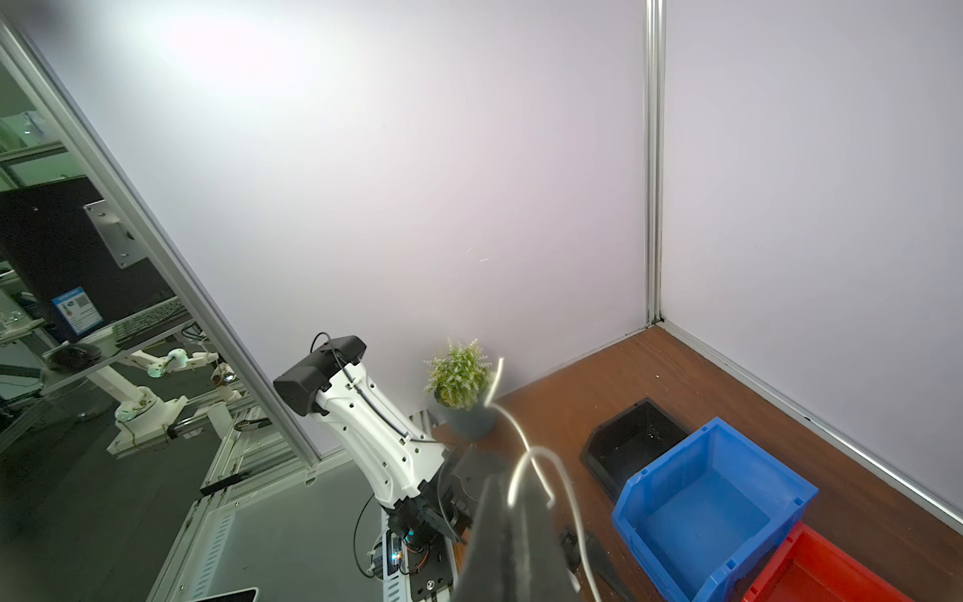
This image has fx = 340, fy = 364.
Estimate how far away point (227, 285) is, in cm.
61.9
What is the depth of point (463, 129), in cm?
64.6
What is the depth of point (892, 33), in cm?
39.6
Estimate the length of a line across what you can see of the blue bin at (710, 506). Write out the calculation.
Real span ~ 24.9 cm
Opposite edges: (646, 571), (763, 450)
Apparent span = sqrt((763 - 646)**2 + (571 - 450)**2) = 168 px
